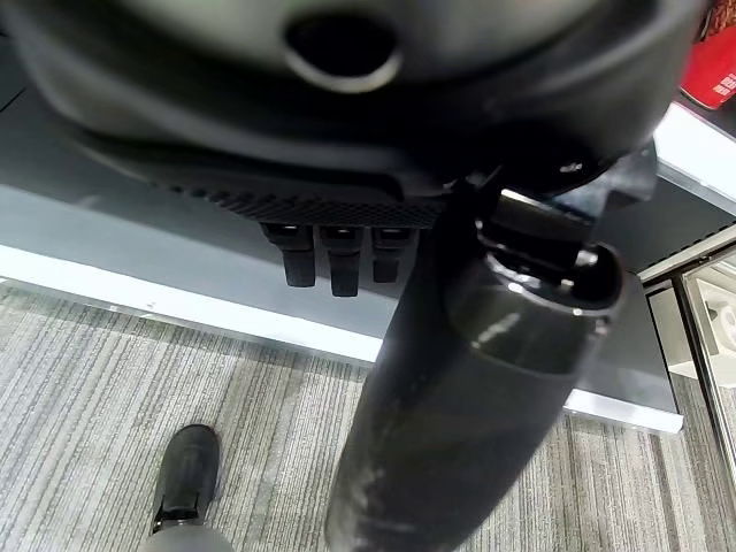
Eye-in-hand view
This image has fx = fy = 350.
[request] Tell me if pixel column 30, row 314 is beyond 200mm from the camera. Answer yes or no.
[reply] yes
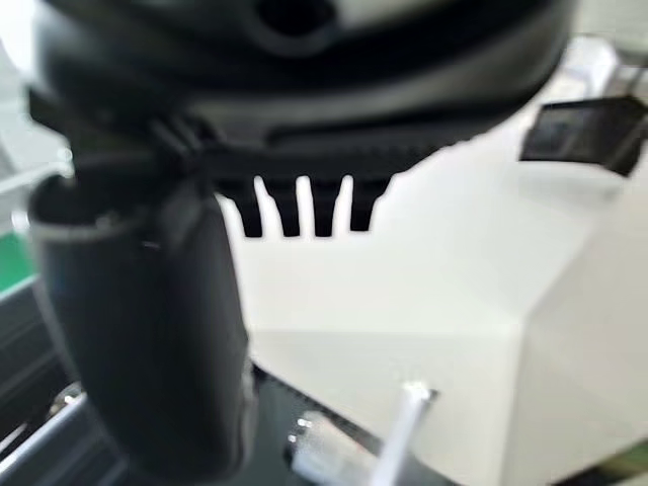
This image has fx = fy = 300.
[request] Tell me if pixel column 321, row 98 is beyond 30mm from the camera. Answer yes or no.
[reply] yes
